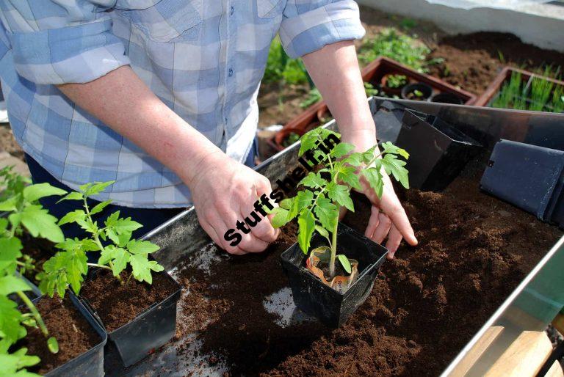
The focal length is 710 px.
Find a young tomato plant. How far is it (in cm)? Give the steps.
Location: (336, 189)
Edges: (298, 242), (386, 142)
Apparent span = √((386 - 298)² + (242 - 142)²) = 133 px
Real span ≈ 15.1 cm
Distance = focal length × real span / apparent span = 710 × 15.1 / 133 = 80.6 cm
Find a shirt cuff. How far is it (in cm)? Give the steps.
Location: (68, 53)
Edges: (14, 58), (124, 49)
Apparent span = √((124 - 14)² + (58 - 49)²) = 110 px
Real span ≈ 12.6 cm
Distance = focal length × real span / apparent span = 710 × 12.6 / 110 = 81.3 cm
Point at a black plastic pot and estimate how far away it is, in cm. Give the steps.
Location: (325, 294)
Edges: (295, 304), (380, 245)
Apparent span = √((380 - 295)² + (304 - 245)²) = 103 px
Real span ≈ 12.7 cm
Distance = focal length × real span / apparent span = 710 × 12.7 / 103 = 87.5 cm
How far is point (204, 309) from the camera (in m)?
0.91
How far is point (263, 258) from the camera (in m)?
0.97
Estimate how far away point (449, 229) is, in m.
0.98
